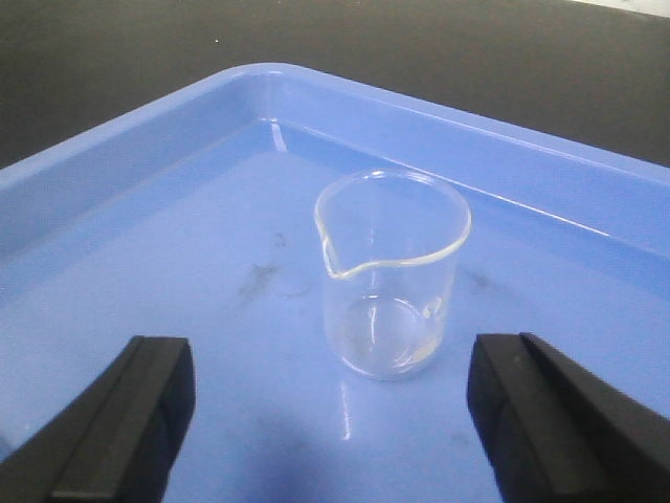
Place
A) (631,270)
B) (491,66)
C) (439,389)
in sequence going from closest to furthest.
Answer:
(439,389) < (631,270) < (491,66)

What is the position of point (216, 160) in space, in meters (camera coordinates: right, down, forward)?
(-0.066, -0.042, 0.288)

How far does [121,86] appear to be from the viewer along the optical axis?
364 millimetres

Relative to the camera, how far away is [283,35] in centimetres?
44.8

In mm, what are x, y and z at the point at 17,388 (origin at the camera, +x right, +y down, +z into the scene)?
(-109, 52, 178)

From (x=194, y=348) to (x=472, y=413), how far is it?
11.2cm

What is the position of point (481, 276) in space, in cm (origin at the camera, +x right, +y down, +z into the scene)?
(6.0, 1.6, 21.6)

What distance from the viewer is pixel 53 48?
425mm

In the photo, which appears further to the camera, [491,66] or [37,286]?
[491,66]

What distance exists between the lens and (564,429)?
0.286ft

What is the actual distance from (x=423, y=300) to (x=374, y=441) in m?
0.055

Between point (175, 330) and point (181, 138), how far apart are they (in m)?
0.128

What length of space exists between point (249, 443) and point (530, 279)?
0.128 m

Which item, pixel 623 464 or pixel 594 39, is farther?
pixel 594 39

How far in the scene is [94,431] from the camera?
0.085 meters

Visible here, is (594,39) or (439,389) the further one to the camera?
(594,39)

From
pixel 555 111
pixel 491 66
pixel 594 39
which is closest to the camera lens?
pixel 555 111

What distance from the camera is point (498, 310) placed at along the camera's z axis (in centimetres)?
20.3

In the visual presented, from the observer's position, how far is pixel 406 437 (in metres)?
0.164

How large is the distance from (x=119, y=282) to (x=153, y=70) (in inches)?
8.93

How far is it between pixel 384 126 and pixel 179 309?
145 mm

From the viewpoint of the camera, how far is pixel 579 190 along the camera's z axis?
0.237m

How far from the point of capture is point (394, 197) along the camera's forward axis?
7.05 inches
